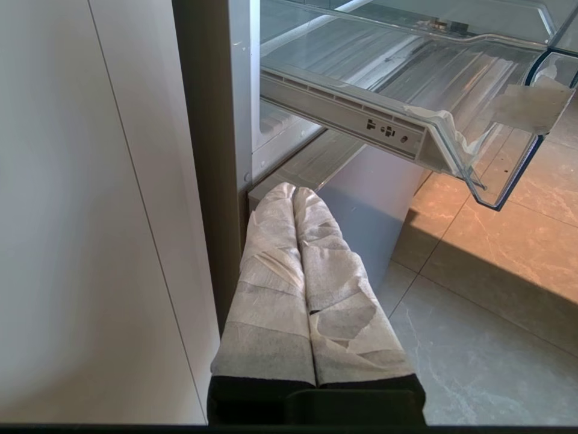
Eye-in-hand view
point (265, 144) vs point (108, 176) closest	point (108, 176)
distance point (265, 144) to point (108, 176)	8 inches
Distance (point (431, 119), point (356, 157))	7 inches
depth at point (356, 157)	21 inches
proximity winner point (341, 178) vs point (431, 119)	point (431, 119)
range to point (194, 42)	13 inches
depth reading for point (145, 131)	12 inches
